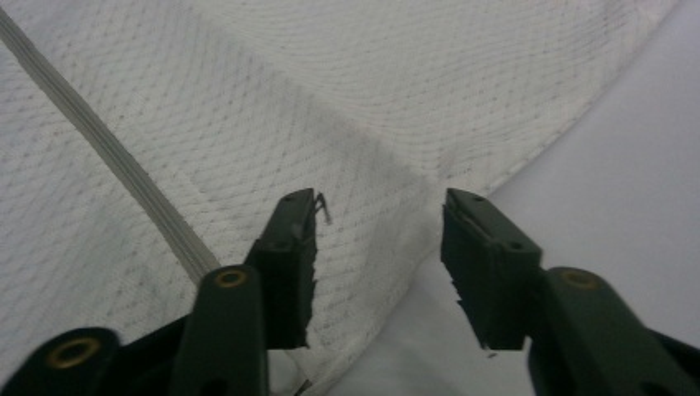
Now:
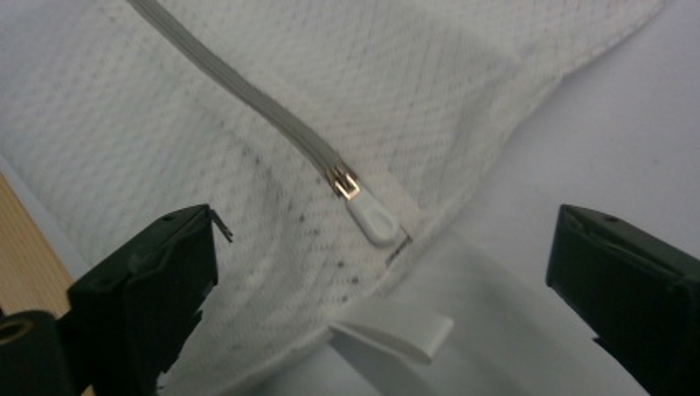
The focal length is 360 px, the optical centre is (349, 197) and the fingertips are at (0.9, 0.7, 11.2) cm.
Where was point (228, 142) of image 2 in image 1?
[128, 267]
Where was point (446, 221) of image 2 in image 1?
[352, 358]
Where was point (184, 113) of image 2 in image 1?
[88, 222]
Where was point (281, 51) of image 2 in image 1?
[199, 151]
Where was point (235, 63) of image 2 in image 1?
[148, 164]
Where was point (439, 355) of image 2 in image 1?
out of view
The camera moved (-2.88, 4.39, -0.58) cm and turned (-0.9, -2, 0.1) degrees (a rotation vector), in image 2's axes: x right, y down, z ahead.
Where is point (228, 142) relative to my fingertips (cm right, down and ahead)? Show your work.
Match in image 1: (128, 267)
Lens distortion: small
Without the rotation = (128, 267) rotated by (0.9, 2, -0.1) degrees = (146, 260)
Shift in y = 260 - 142 = 118 px
Pixels from centre = 260 - 197 = 63 px
Depth = (focal length · move down - pixels from centre · move ahead) / shift = (360 · 4.39 - 63 · (-0.58)) / 118 = (1580.4 - (-36.54)) / 118 = 1616.94 / 118 = 13.7 cm
Right of the camera = (x - centre x) · depth / focal length = (228 - 349) · 13.7 / 360 = -4.6 cm
Down from the camera = (y - centre y) · depth / focal length = (142 - 197) · 13.7 / 360 = -2.1 cm
From the fingertips = (right, down, depth) - fingertips = (-4.6, -2.1, 13.7) - (0.9, 0.7, 11.2) = (-5.5, -2.8, 2.5) cm
Would the fingertips close on that exact spot? no
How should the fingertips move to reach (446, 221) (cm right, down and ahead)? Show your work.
Match in image 1: (352, 358)
Lens distortion: small
Without the rotation = (352, 358) rotated by (0.9, 2, -0.1) degrees = (365, 351)
Shift in y = 351 - 221 = 130 px
Pixels from centre = 351 - 197 = 154 px
Depth = (focal length · move down - pixels from centre · move ahead) / shift = (360 · 4.39 - 154 · (-0.58)) / 130 = (1580.4 - (-89.32)) / 130 = 1669.72 / 130 = 12.8 cm
Right of the camera = (x - centre x) · depth / focal length = (446 - 349) · 12.8 / 360 = 3.4 cm
Down from the camera = (y - centre y) · depth / focal length = (221 - 197) · 12.8 / 360 = 0.9 cm
From the fingertips = (right, down, depth) - fingertips = (3.4, 0.9, 12.8) - (0.9, 0.7, 11.2) = (2.5, 0.2, 1.6) cm
Would the fingertips close on that exact spot? maybe
